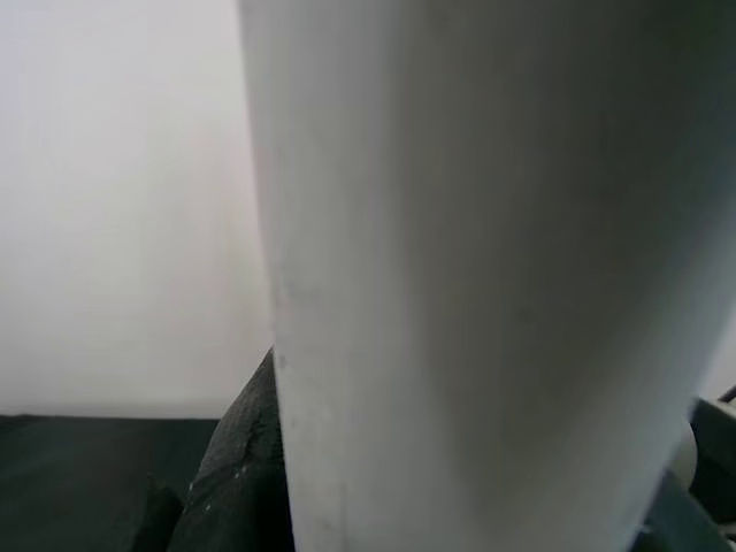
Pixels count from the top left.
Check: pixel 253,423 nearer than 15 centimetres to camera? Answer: yes
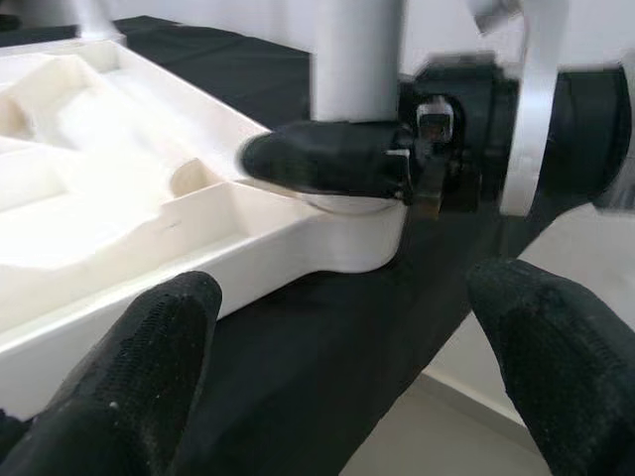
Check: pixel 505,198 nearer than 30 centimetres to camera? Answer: yes
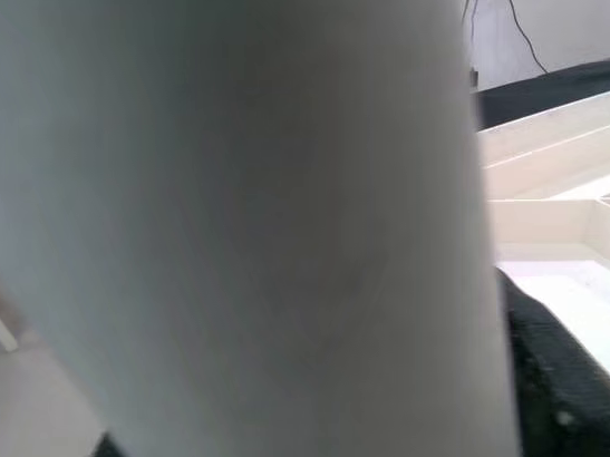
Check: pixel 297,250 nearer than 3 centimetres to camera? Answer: no
